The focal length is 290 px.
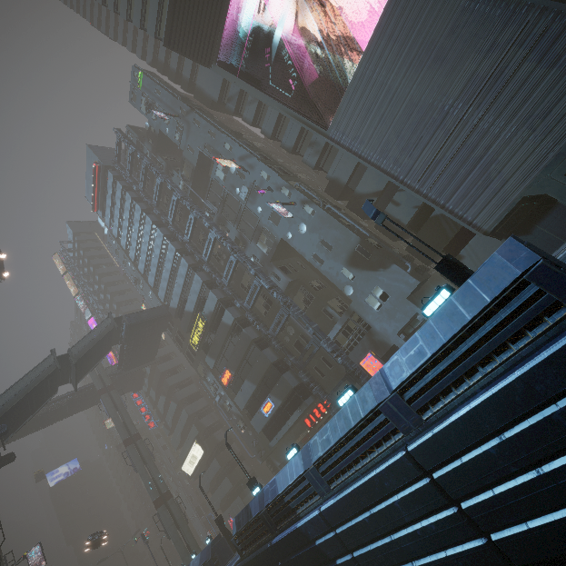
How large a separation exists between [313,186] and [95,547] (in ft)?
159

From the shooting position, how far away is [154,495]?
37.3 meters

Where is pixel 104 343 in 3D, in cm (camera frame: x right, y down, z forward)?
(-2149, 732, 3481)

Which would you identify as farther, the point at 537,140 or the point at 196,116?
the point at 196,116

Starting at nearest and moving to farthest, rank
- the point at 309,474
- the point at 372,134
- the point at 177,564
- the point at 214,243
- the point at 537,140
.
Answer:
the point at 309,474 → the point at 537,140 → the point at 372,134 → the point at 214,243 → the point at 177,564

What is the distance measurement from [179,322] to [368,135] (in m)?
34.3

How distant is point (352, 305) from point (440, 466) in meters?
15.6

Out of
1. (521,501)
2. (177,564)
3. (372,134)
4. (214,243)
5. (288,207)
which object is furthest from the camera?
(177,564)

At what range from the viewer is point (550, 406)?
6.67 metres

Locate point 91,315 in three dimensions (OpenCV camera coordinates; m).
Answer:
(-39.07, 6.69, 59.13)

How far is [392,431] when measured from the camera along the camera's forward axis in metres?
10.1

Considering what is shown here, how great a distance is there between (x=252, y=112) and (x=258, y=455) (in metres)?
37.7

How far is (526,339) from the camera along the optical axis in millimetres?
7022

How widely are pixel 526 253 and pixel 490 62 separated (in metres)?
13.3

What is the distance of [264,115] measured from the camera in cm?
2846

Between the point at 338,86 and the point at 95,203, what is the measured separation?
4088cm

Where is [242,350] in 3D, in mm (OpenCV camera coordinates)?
(-4213, 6933, 29875)

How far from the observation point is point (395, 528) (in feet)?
33.0

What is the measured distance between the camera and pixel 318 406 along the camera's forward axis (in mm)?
28174

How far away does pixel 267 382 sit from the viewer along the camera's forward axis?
28777 millimetres

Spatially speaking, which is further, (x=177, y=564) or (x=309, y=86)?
(x=177, y=564)

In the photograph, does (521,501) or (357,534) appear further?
(357,534)

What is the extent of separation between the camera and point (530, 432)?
22.8 ft
